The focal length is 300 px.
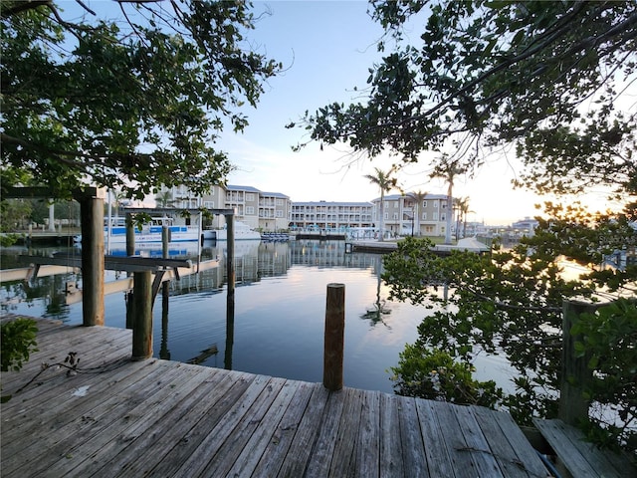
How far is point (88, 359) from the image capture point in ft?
13.3

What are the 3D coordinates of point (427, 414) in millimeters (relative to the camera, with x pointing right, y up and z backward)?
(1113, -1795, -3096)

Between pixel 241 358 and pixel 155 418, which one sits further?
pixel 241 358

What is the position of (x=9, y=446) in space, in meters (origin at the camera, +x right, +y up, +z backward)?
(-2.48, -1.66, -2.43)

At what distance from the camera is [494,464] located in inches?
94.3

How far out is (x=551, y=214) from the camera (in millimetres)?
3496

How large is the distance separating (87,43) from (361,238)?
59078 millimetres

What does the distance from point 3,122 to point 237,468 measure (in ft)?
12.2

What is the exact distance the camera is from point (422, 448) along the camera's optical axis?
2.57 metres

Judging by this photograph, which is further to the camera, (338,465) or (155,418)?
(155,418)

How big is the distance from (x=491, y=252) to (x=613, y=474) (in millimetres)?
2307

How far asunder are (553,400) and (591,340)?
8.57 feet

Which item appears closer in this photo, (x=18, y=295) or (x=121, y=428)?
(x=121, y=428)

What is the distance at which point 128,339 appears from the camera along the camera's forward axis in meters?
4.82

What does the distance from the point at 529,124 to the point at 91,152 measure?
4.77 meters

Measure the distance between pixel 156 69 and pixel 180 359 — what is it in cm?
670

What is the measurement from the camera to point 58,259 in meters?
8.78

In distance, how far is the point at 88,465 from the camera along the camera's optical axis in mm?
2277

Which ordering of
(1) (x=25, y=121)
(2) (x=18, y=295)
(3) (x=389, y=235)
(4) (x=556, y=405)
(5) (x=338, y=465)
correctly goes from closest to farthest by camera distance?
(5) (x=338, y=465)
(1) (x=25, y=121)
(4) (x=556, y=405)
(2) (x=18, y=295)
(3) (x=389, y=235)

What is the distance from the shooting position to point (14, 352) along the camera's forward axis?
5.28 ft

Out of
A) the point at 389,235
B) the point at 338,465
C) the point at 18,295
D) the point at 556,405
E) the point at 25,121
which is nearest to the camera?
the point at 338,465

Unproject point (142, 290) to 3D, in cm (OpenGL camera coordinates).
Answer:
(-231, -67, -398)

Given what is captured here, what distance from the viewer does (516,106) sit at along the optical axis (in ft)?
10.1
